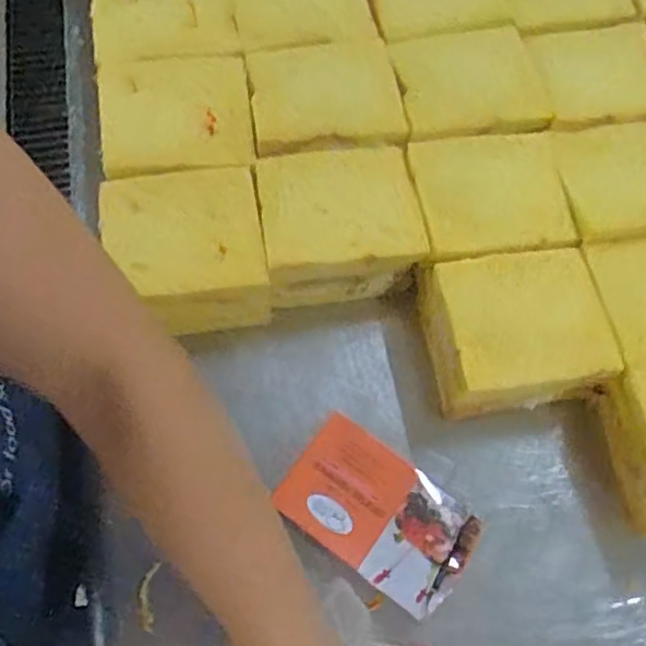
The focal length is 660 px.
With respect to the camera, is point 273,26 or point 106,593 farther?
point 273,26

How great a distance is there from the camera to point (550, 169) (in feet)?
1.45

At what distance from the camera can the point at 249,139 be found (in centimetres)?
43.7

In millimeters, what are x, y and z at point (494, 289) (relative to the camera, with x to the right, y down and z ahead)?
(106, -21, 405)

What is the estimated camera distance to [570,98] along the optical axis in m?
0.46

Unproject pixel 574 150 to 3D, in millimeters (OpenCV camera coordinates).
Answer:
(172, -118, 449)

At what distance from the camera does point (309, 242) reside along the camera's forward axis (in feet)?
1.33

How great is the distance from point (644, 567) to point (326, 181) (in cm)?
31.4

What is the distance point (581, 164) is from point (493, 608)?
29.2 centimetres

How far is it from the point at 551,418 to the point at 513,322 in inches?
3.25

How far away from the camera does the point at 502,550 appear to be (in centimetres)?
40.9

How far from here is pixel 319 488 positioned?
0.40m

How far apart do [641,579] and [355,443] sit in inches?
7.69

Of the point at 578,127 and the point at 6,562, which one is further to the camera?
the point at 578,127

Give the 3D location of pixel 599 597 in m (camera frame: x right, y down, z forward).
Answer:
(0.169, 0.168, 0.403)

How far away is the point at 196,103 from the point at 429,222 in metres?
0.17

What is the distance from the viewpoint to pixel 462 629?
1.283 ft

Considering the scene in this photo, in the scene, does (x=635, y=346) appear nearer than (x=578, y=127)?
Yes

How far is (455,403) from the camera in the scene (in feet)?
1.34

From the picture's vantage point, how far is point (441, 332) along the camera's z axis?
1.370ft

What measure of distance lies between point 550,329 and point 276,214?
18.3 centimetres
